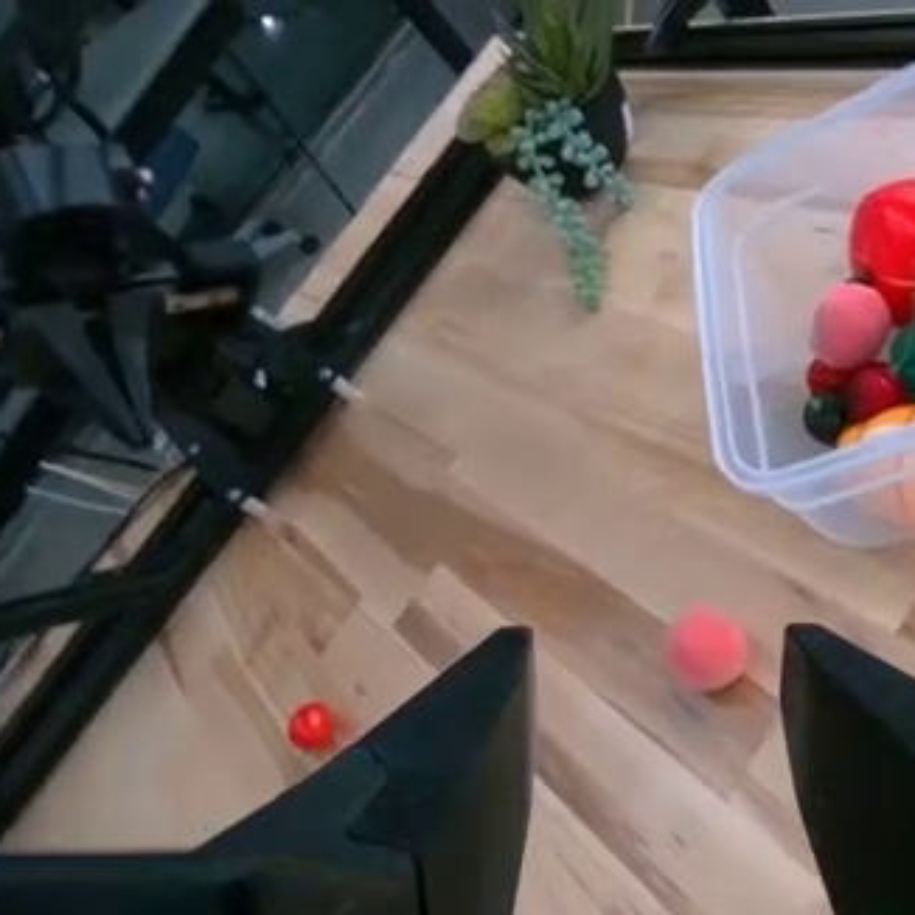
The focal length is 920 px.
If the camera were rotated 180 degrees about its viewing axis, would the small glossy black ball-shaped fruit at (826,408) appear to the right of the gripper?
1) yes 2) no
2
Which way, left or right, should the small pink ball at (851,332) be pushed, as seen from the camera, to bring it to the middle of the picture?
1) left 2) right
1
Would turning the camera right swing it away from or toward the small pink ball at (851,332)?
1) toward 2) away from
1
